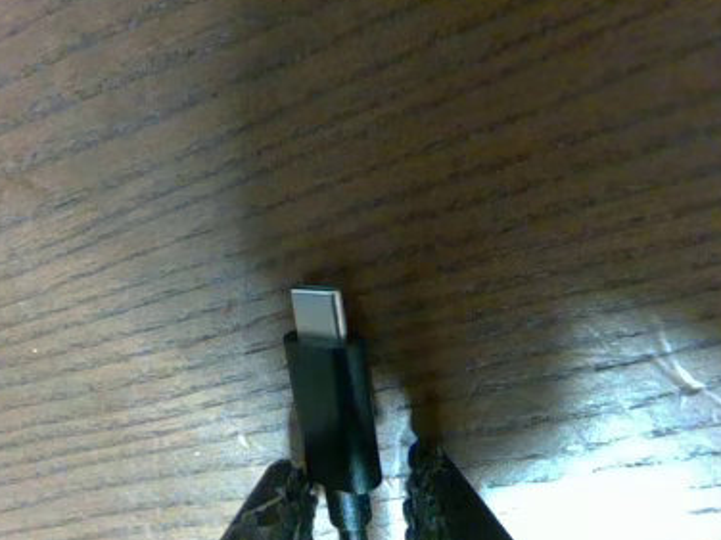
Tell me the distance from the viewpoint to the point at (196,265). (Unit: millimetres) 89 millimetres
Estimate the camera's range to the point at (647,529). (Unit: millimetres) 91 millimetres
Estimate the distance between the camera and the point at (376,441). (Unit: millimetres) 92 millimetres
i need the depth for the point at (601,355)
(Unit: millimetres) 83 millimetres
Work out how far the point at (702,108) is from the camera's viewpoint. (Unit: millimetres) 70 millimetres
